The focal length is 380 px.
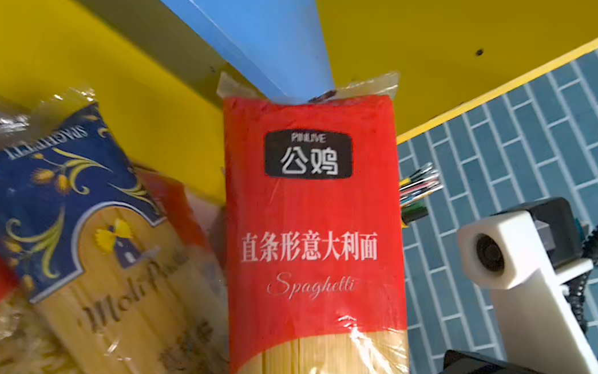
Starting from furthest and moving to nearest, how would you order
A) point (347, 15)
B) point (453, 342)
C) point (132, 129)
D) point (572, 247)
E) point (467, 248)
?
point (453, 342)
point (347, 15)
point (132, 129)
point (467, 248)
point (572, 247)

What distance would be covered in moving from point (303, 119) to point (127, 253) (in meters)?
0.106

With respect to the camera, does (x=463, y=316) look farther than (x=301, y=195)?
Yes

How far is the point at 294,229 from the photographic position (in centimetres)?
16.1

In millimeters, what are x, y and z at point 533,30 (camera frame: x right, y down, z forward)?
(185, -113, 319)

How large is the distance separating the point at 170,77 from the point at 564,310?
14.60 inches

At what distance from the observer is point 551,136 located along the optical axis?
0.746 meters

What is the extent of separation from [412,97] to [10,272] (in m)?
0.319

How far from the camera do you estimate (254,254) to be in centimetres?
15.8

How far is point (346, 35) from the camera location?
0.425m

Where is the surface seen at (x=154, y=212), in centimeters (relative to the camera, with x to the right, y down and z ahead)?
(-8.1, 1.5, 21.6)

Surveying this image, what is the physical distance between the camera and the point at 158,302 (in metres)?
0.193

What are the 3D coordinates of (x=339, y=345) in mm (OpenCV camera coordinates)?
(16, 61, 152)

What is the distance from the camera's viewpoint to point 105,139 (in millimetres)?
213

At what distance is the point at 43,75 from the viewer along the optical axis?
0.277 m

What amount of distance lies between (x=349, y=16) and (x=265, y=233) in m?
0.333

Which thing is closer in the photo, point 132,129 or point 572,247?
point 572,247

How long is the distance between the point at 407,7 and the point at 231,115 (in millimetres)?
286

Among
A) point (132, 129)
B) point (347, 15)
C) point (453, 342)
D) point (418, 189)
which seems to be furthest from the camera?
point (453, 342)

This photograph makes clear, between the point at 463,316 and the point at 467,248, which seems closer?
the point at 467,248

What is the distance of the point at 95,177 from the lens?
0.195 m

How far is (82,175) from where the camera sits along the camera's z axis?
19.0 centimetres

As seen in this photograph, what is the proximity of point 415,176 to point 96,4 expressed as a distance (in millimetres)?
493
